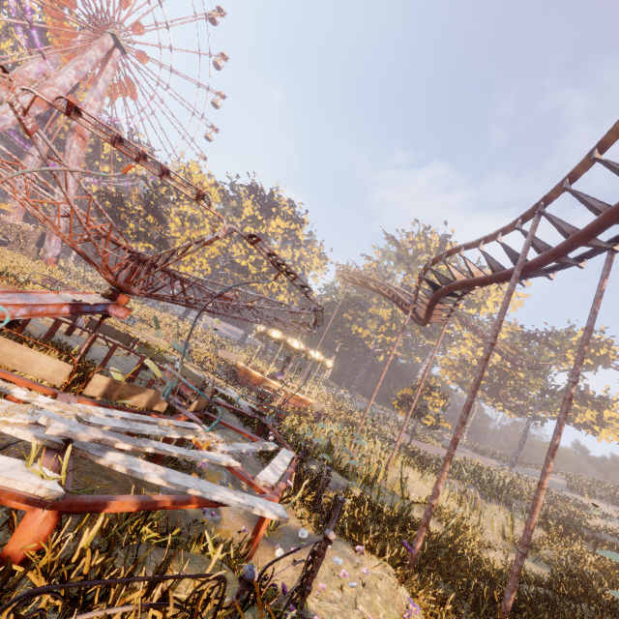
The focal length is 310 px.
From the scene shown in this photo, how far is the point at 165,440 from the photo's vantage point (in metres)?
6.36

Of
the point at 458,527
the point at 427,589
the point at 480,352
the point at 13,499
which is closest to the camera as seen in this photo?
the point at 13,499

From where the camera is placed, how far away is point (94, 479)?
413cm

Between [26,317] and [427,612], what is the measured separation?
904 cm

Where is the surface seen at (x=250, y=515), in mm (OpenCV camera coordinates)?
(-1243, 4386, 6574)

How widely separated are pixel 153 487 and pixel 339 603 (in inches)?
149

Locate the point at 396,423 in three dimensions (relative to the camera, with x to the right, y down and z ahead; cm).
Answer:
(1312, 1722, 4691)

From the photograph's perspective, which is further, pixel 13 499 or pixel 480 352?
pixel 480 352

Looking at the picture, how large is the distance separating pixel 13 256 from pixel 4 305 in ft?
122

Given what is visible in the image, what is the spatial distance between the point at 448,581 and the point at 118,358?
44.2 ft

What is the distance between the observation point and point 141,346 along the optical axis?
10.9m

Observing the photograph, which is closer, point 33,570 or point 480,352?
point 33,570

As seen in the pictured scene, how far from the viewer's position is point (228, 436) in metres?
9.71

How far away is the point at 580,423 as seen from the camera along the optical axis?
126ft

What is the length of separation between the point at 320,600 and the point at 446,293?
37.1 feet

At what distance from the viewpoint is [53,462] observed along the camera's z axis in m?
3.03

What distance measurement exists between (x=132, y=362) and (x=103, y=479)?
10519 mm

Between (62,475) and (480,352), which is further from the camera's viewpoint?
(480,352)

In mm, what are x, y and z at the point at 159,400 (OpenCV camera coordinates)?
(-2811, 1708, 5785)

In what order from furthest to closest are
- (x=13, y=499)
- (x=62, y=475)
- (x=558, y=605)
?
1. (x=558, y=605)
2. (x=62, y=475)
3. (x=13, y=499)

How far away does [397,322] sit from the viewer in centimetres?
5700

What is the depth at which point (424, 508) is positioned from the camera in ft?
43.5

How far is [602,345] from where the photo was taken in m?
37.0
